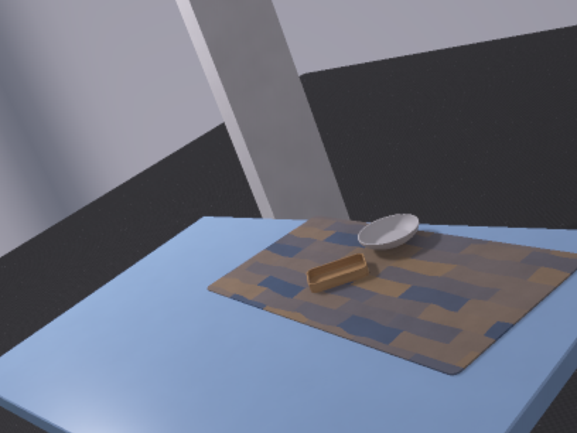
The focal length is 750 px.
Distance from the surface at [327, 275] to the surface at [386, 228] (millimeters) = 128
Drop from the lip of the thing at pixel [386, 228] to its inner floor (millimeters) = 17
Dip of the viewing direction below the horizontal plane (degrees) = 20
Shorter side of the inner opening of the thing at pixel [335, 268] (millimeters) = 47
